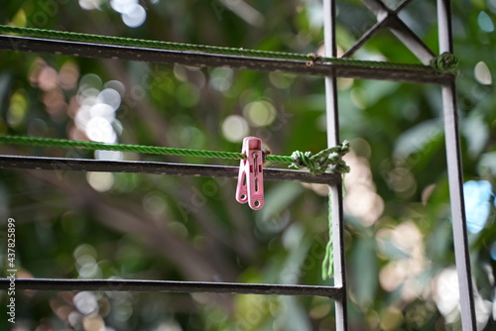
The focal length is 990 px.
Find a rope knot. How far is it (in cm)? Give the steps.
Position in the image: (322, 160)
Endpoints: (290, 165), (348, 151)
Size in pixels = √((348 − 290)² + (165 − 151)²) = 60 px
Physical size ≈ 6.3 cm
Depth = focal length × physical size ÷ size in pixels = 990 × 6.3 ÷ 60 = 104.0 cm
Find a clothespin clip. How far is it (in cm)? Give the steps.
Position in the image: (251, 174)
Endpoints: (251, 208), (252, 137)
Size in pixels = √((252 − 251)² + (208 − 137)²) = 71 px
Physical size ≈ 7.2 cm
Depth = focal length × physical size ÷ size in pixels = 990 × 7.2 ÷ 71 = 100.4 cm
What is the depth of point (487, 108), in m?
1.494
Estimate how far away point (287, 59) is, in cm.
106.8
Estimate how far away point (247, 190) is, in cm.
98.2
